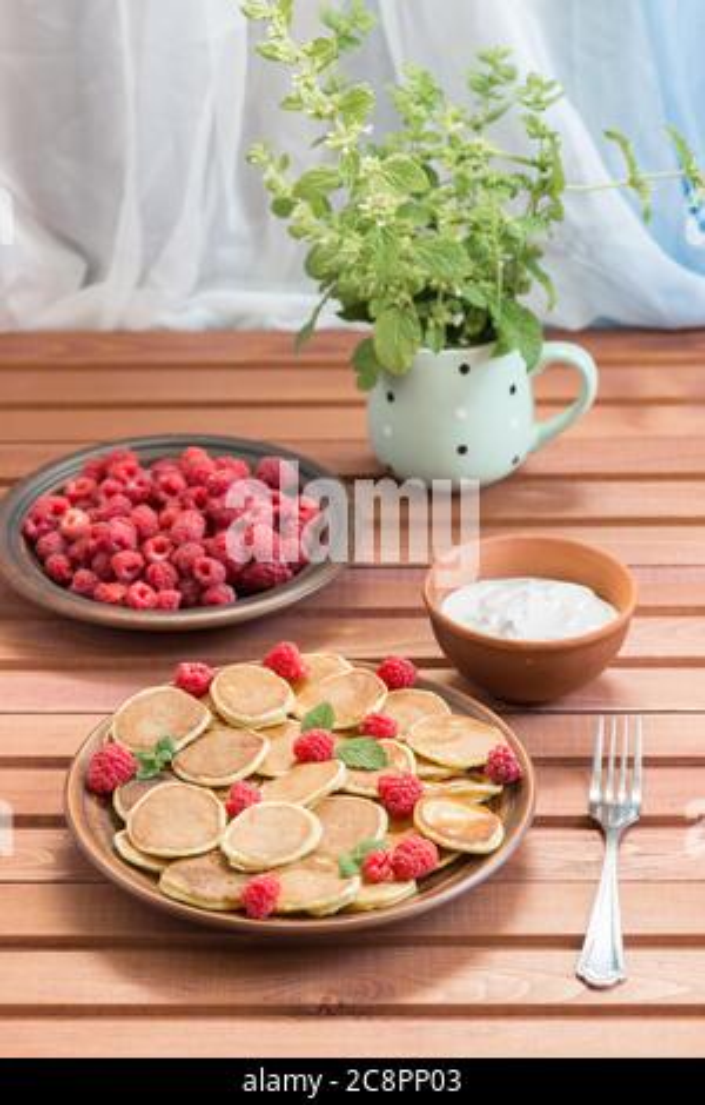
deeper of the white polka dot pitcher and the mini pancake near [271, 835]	The white polka dot pitcher
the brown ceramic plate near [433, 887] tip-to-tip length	0.2 m
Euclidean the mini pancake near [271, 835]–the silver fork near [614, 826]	0.2 m
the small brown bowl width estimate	0.1 m
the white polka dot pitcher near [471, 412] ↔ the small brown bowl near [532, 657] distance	0.3 m
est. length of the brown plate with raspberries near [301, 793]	0.2 m
